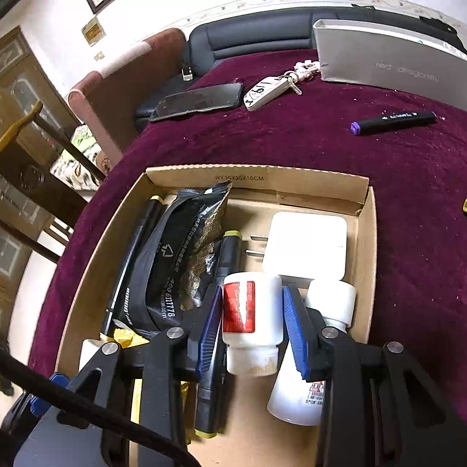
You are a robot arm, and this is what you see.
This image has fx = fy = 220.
- I'm trying to figure out if the marker or the cardboard box is closer to the camera. Which?
a. the cardboard box
b. the marker
- b
- How long is the red label in reality?
a. 5.3cm
b. 10.9cm
c. 2.6cm
- c
- Depth estimate for the red label, please.
a. 17.6cm
b. 10.2cm
- b
